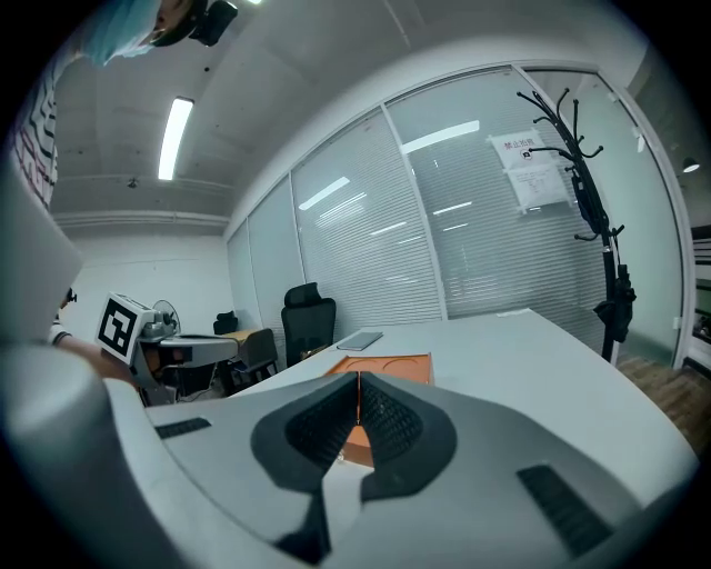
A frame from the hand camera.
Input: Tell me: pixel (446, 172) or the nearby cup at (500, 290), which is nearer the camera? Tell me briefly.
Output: I can't see the nearby cup here.
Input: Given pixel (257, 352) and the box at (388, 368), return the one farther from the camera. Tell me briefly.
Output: Of pixel (257, 352) and the box at (388, 368), the one farther from the camera is pixel (257, 352).
